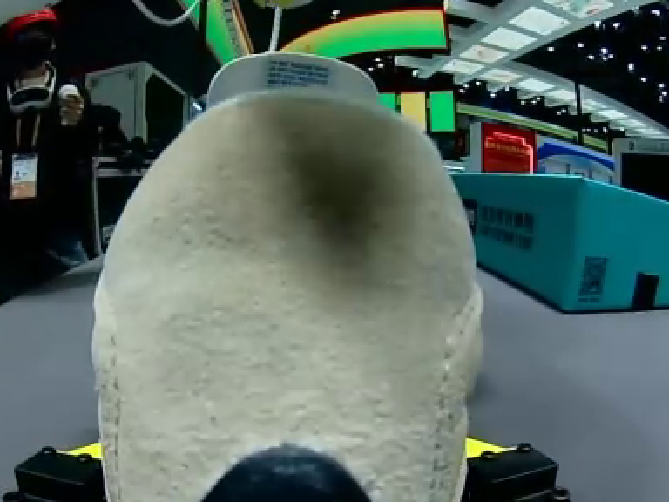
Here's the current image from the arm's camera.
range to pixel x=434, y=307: 2.5 inches
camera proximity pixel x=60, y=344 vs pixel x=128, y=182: Pixel x=60, y=344
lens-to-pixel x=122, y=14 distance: 169.6 inches
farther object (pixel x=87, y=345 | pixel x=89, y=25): Pixel x=89, y=25
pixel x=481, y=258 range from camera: 20.8 inches
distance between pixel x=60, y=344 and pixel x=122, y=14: 253.6 inches
